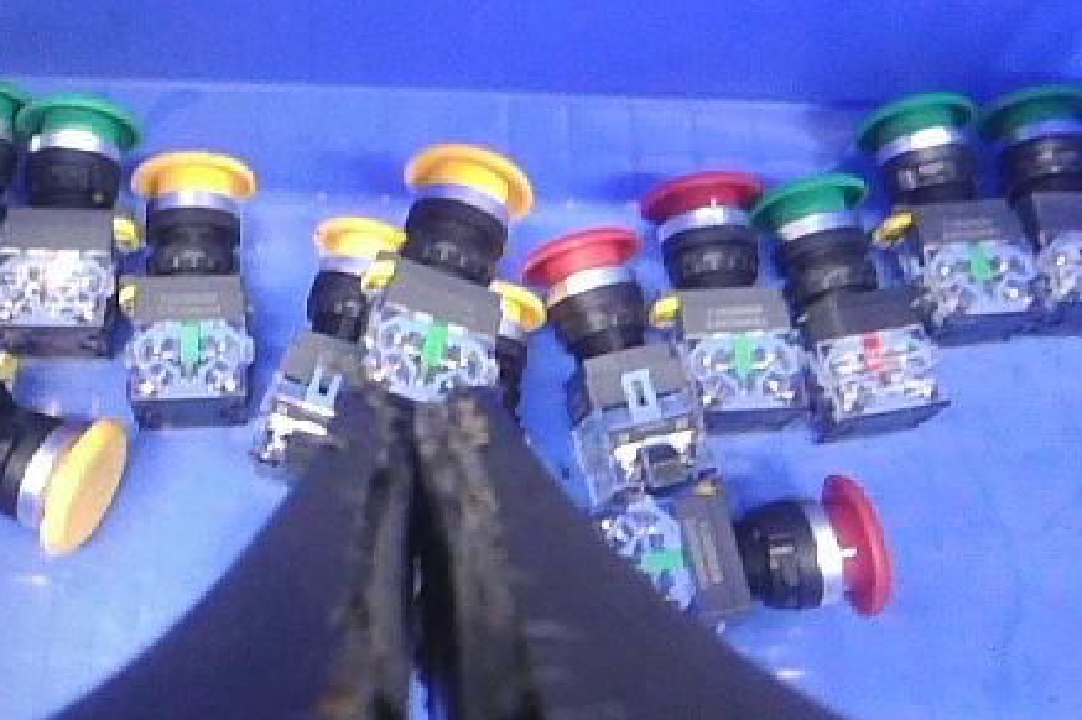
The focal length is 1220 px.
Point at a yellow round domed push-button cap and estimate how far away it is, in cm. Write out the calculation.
Location: (87, 478)
Opposite edges: (57, 552), (108, 418)
Size in the image = sqrt((108 - 57)**2 + (552 - 418)**2) = 143 px
Real size ~ 3.7 cm
Distance from the camera = focal length * real size / size in the image = 1220 * 3.7 / 143 = 31.6 cm
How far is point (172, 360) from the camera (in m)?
0.348
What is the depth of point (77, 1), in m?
0.382
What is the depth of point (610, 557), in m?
0.083
